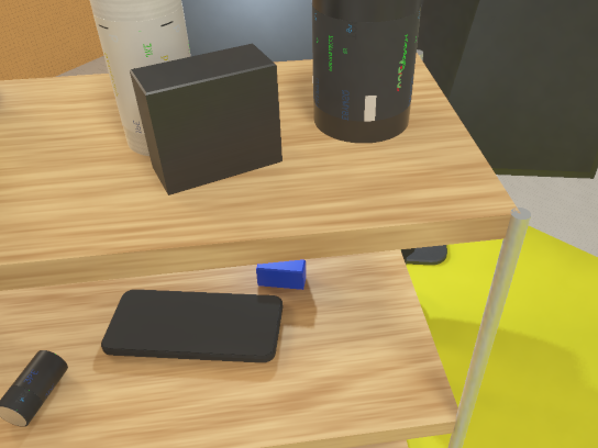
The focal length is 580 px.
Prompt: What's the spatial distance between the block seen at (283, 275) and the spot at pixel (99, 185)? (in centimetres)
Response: 22.2 cm

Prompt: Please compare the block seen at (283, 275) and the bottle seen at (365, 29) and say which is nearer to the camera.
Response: the bottle

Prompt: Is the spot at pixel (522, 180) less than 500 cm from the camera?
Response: yes

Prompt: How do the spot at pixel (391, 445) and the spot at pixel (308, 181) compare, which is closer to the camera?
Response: the spot at pixel (308, 181)

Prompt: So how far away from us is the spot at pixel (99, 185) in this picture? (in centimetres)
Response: 32.0 cm

